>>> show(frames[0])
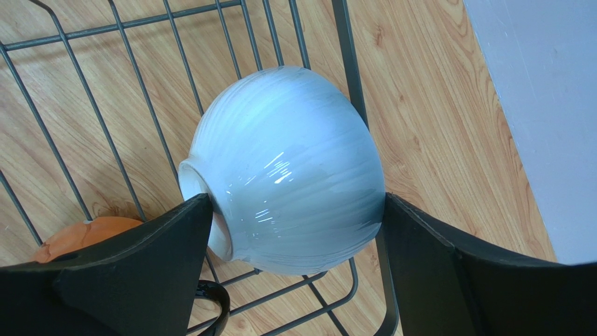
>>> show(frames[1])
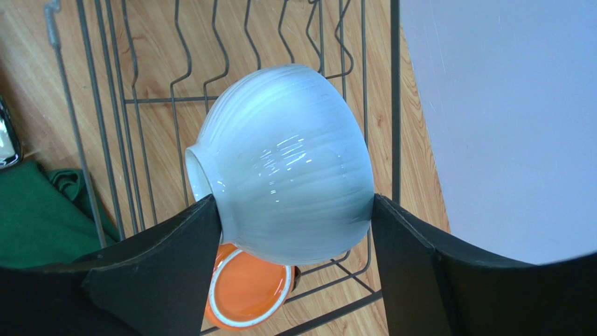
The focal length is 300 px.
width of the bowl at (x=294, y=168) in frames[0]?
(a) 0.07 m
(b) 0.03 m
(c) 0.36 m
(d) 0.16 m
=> a
